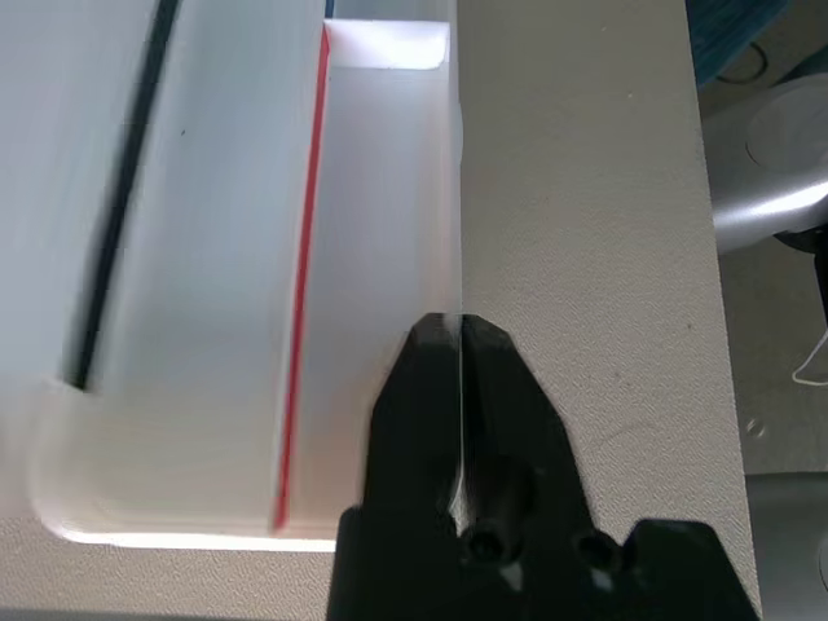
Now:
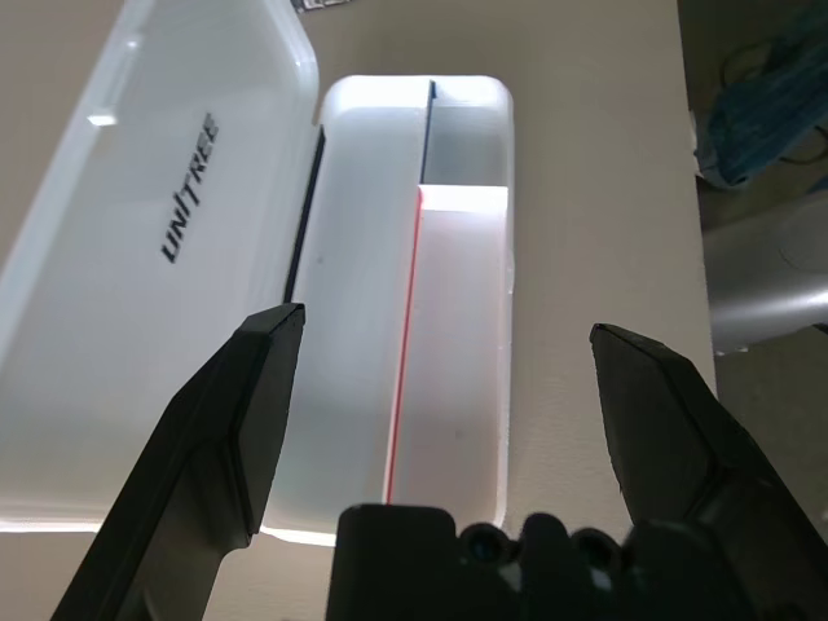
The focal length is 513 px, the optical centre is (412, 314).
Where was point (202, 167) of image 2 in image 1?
out of view
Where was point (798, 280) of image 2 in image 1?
[764, 183]
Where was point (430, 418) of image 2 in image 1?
[346, 348]
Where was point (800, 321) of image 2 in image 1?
[762, 230]
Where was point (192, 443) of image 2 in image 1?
on the gripper
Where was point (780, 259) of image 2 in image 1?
[745, 161]
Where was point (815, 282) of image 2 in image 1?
[783, 185]
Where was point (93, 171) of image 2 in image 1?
out of view
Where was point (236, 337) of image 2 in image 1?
on the gripper
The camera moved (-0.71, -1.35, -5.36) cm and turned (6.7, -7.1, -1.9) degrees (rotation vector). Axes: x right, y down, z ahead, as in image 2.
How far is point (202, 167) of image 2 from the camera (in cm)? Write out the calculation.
In image 1: out of view, so can't triangulate
Depth by eye ≈ 16.0 cm
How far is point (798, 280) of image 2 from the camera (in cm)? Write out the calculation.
In image 1: (764, 183)
Lens distortion: small
With the camera's turn undone = (764, 183) rotated by (-6.7, 7.1, 1.9) degrees = (861, 249)
Shift in x = 861 − 798 = 63 px
Pixels from centre = 861 − 412 = 449 px
Depth = (focal length × move right − pixels from centre × move ahead) ÷ shift = (513 × (-0.71) − 449 × (-5.36)) ÷ 63 = (-364.23 − (-2406.64)) ÷ 63 = 2042.41 ÷ 63 = 32.4 cm
